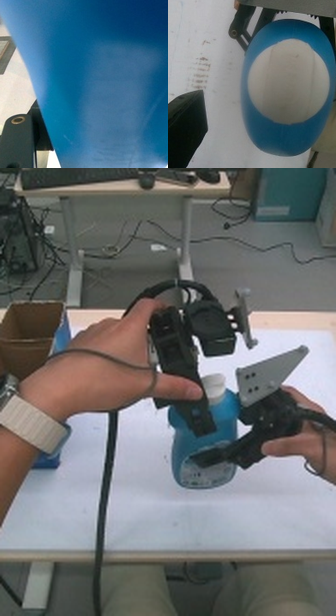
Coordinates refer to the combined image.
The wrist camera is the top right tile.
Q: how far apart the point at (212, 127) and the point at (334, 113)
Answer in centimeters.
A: Straight-line distance, the point at (212, 127) to the point at (334, 113): 32.0 centimeters.
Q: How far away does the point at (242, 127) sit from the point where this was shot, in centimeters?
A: From the viewpoint of this photo, the point at (242, 127) is 36.5 centimeters away.
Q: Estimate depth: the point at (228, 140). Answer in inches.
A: Measured from the camera, the point at (228, 140) is 14.5 inches away.
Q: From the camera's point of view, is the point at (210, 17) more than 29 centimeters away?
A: yes
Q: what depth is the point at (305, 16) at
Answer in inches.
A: Along the camera's viewing axis, the point at (305, 16) is 13.8 inches out.
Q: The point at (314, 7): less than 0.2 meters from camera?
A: yes
